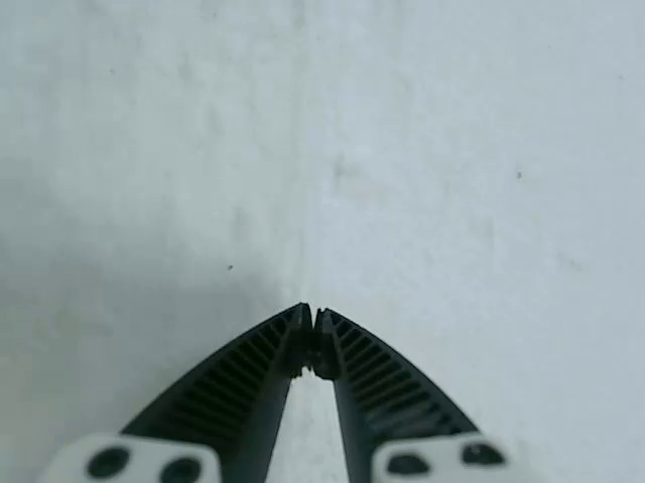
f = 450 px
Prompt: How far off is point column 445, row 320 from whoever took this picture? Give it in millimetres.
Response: about 180 mm

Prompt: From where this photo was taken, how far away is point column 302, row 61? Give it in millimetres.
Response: about 158 mm

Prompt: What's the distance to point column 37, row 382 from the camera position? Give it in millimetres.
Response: about 124 mm

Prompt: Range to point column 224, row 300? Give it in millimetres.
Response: about 144 mm

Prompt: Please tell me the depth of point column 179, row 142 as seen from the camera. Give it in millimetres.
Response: about 140 mm

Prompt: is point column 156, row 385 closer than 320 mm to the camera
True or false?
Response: true

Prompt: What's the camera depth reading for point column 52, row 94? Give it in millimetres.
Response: about 127 mm

